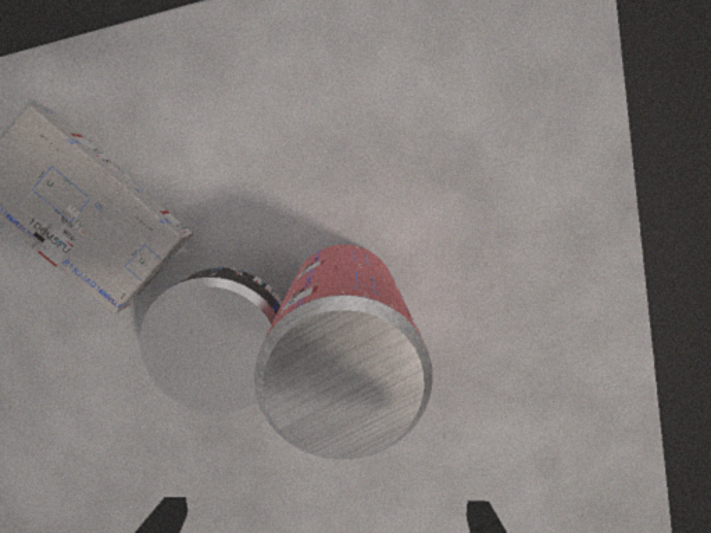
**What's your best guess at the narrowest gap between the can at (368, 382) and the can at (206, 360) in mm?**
Approximately 5 millimetres

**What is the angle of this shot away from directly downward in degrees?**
Approximately 12°

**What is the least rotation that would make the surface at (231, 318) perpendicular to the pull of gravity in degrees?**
Approximately 0°

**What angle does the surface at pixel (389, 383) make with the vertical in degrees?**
Approximately 90°

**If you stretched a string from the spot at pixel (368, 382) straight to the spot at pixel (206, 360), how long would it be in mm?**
Approximately 128 millimetres

